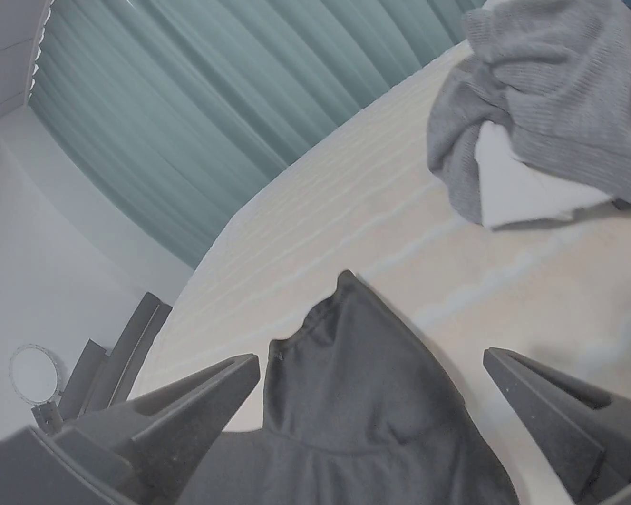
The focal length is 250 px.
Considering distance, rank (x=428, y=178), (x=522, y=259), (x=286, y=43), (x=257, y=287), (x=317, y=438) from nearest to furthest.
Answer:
1. (x=522, y=259)
2. (x=317, y=438)
3. (x=428, y=178)
4. (x=257, y=287)
5. (x=286, y=43)

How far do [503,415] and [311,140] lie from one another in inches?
58.95

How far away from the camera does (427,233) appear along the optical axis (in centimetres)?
21.5

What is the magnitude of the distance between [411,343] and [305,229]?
0.34 metres

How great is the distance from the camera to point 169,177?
1798 mm

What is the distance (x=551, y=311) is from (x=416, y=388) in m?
0.09

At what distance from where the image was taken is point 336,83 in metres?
1.14

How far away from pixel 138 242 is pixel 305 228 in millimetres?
2372

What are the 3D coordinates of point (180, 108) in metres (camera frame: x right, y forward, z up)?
(-0.934, 1.410, 0.912)

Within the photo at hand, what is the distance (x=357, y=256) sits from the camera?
281 mm

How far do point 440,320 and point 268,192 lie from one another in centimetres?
107.7

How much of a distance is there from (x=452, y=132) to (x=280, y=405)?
303 millimetres

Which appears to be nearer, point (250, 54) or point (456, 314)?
point (456, 314)

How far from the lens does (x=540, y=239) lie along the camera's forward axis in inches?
4.94

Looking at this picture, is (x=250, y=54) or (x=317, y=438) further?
(x=250, y=54)

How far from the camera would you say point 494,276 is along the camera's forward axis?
0.461 feet

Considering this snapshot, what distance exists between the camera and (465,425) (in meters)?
0.10

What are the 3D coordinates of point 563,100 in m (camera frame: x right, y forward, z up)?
(0.128, 0.074, 0.081)

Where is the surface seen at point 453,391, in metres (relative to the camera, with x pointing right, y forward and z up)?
(0.074, 0.115, -0.081)

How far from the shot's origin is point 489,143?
15.0 cm

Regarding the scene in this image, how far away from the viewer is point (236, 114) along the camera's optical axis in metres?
1.37

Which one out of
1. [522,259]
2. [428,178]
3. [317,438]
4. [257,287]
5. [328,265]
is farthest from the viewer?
[257,287]

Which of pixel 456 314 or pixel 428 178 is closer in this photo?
pixel 456 314
